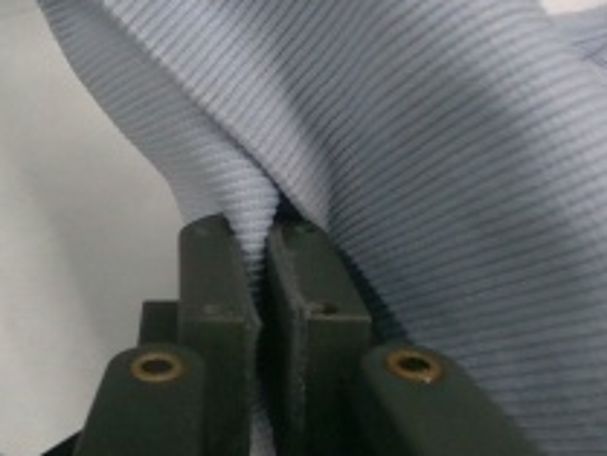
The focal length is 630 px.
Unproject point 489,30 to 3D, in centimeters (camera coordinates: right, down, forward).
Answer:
(2.2, -2.4, 8.0)

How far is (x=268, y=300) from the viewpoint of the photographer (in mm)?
93

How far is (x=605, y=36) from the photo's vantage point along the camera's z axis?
22.9cm

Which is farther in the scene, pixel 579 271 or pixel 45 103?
pixel 45 103

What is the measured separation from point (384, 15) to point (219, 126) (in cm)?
2.7

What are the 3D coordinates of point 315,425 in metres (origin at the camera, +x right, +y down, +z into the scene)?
(0.001, 0.024, 0.079)

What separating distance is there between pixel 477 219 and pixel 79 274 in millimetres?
122

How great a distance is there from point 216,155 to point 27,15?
0.165 metres

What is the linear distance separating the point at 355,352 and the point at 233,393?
0.051ft

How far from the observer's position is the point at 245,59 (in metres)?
0.090

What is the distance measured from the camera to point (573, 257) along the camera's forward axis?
8.1cm

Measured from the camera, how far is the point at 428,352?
3.00 inches

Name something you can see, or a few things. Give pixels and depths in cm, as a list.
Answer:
- ribbed fabric [448, 100]: 8.3 cm

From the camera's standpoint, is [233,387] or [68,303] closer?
[233,387]

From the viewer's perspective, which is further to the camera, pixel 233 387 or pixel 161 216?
pixel 161 216

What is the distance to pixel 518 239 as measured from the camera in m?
0.084

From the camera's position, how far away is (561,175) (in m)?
0.079

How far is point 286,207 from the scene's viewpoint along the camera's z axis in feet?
0.333
